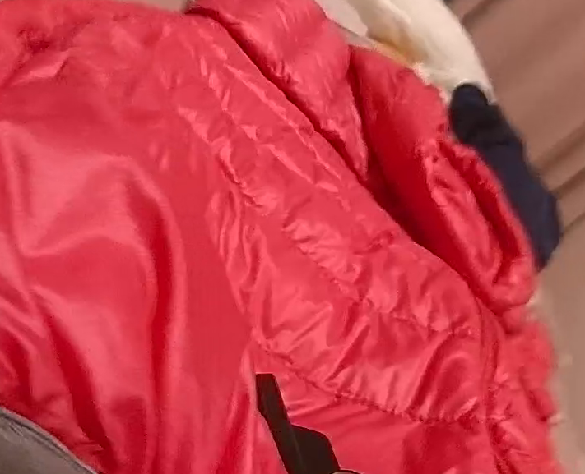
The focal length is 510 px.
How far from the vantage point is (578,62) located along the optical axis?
129.0 cm

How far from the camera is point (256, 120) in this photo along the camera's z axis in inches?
8.48

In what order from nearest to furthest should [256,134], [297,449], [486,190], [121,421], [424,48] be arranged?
[121,421], [297,449], [256,134], [486,190], [424,48]

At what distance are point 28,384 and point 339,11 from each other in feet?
2.085

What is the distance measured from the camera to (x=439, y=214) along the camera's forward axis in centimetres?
26.7

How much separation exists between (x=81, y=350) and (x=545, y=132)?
5.278 ft

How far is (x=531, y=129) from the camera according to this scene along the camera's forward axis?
1.406 meters

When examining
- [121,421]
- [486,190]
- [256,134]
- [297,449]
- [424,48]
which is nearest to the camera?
[121,421]

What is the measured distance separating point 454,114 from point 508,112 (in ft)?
2.622

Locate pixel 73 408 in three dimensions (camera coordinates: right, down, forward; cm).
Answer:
(-2.7, 2.2, 5.6)

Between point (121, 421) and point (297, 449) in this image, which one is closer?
point (121, 421)

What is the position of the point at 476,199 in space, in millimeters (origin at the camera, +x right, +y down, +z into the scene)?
(116, -24, 304)

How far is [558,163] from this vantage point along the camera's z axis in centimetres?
144.7

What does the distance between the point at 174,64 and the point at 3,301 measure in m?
0.149

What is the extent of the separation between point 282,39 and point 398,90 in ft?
0.256

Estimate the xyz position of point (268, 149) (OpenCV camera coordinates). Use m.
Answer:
(-0.009, -0.036, 0.210)

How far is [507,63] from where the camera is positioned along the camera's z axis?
4.337ft

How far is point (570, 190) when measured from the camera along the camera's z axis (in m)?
1.484

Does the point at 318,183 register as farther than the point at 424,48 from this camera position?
No

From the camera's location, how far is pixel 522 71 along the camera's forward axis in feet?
4.349

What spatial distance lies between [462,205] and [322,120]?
0.312 ft

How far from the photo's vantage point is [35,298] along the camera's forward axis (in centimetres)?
5.8

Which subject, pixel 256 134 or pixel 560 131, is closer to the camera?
pixel 256 134
